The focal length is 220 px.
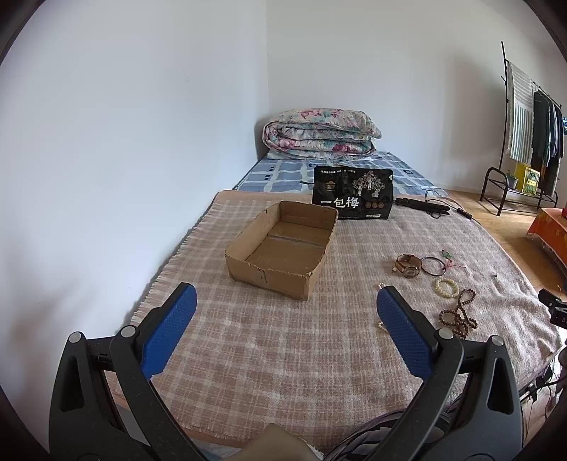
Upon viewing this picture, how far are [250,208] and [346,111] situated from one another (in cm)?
97.0

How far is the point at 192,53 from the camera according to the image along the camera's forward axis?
45.7 cm

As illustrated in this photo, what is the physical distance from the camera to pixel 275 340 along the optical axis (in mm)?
301

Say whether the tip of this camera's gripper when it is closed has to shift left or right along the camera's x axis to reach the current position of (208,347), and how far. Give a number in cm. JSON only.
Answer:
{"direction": "left", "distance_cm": 11.8}

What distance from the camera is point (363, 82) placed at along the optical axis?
1.433 m

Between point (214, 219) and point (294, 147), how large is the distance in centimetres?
84.9

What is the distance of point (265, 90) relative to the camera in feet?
4.786

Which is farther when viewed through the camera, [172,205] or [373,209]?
[373,209]

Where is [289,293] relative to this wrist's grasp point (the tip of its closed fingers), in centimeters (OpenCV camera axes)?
(0.9, 8.6, 23.7)

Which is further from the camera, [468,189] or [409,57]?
[468,189]

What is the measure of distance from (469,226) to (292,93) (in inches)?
61.93

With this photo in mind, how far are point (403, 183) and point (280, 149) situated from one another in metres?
0.752

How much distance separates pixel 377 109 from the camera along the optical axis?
1.531 meters

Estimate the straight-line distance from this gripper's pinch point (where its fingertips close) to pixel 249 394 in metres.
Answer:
0.217

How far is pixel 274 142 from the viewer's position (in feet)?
4.199

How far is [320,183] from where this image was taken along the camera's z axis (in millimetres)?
591

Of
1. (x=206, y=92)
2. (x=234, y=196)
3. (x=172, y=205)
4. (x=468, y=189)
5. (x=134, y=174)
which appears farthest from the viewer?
(x=468, y=189)

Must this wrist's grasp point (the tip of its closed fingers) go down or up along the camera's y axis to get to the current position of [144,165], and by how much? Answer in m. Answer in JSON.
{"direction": "up", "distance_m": 0.157}

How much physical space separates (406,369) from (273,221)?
18.11 inches

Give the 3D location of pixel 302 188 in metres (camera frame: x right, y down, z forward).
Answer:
(0.073, -0.141, 0.870)

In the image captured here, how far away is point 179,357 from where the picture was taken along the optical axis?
26.3 centimetres

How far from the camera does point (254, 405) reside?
0.679ft

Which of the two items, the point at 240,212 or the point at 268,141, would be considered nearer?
the point at 240,212

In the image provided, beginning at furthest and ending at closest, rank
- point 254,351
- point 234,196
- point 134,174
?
point 234,196 → point 134,174 → point 254,351

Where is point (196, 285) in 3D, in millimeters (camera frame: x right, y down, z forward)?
(-177, 124, 401)

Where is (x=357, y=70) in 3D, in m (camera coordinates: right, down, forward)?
(0.591, -1.247, 1.384)

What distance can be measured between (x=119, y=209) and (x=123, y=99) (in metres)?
0.213
